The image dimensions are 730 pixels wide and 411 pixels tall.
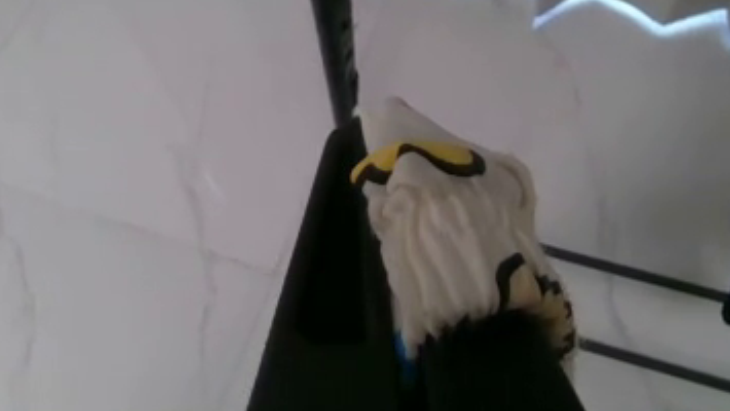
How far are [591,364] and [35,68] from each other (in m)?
1.179

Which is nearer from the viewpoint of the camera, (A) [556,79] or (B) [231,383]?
(B) [231,383]

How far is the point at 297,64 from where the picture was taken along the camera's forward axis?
1323mm

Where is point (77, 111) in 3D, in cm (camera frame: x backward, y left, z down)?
(-127.9, 57.1, -18.5)

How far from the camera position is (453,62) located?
4.307 ft

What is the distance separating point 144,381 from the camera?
108.6 centimetres

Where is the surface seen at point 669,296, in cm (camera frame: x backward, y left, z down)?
(-113.9, -49.2, 14.7)

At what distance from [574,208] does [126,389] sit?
812mm

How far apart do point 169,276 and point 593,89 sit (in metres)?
0.848

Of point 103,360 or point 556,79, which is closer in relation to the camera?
point 103,360

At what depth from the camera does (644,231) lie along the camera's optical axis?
117.8 centimetres

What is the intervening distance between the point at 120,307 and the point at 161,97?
42.0 centimetres

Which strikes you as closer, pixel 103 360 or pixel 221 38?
pixel 103 360

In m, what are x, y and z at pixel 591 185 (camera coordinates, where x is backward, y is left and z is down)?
(-1.211, -0.395, -0.037)

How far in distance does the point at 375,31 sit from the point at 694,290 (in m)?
0.740

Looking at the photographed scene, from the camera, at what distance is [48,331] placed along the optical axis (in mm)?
1110

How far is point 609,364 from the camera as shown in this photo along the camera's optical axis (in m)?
1.101

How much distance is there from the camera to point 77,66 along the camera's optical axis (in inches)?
51.99

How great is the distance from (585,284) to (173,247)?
0.703m

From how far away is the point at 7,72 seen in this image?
1.312 meters

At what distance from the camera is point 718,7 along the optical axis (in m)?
1.244
